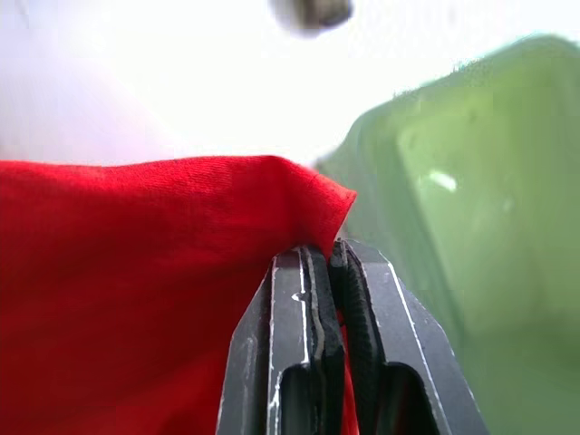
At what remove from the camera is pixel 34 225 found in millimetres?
87

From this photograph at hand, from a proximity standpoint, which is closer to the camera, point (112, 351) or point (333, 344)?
point (333, 344)

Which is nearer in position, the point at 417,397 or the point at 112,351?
the point at 417,397

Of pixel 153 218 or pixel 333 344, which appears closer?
pixel 333 344

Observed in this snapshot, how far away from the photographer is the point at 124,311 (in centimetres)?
9.6

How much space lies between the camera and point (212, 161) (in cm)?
9.5

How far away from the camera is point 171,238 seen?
92 mm

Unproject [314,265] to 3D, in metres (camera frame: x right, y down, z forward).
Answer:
(0.005, 0.011, 0.077)

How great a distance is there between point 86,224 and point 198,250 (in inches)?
1.10

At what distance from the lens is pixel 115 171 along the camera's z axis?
0.091 meters

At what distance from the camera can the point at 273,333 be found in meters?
0.062

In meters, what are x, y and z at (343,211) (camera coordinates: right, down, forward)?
(0.013, -0.001, 0.086)

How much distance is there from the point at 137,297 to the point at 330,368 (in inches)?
2.38

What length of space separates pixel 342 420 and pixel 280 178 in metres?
0.056

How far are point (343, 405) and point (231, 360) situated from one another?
2.4cm

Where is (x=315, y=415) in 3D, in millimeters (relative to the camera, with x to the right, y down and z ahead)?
(4, 34, 60)

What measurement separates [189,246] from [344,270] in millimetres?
41

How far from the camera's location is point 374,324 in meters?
0.063

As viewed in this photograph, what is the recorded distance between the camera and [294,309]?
0.215 feet

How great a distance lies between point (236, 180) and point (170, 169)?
1.8 cm

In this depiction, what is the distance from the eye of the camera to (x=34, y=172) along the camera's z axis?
0.284ft
